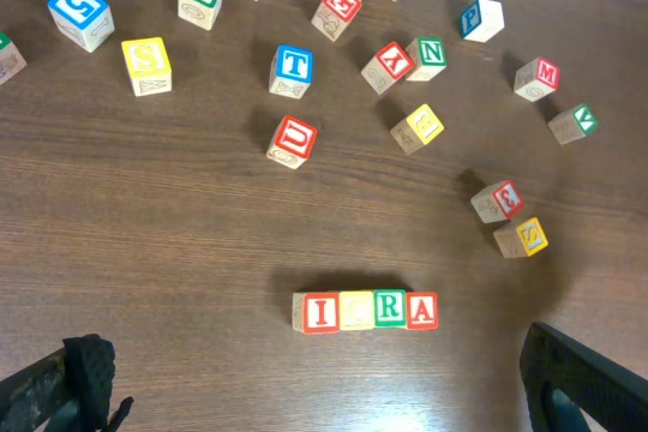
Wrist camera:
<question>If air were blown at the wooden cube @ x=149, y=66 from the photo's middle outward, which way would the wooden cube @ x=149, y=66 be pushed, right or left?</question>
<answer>left</answer>
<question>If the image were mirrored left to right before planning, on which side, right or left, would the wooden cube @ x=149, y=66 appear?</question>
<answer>right</answer>
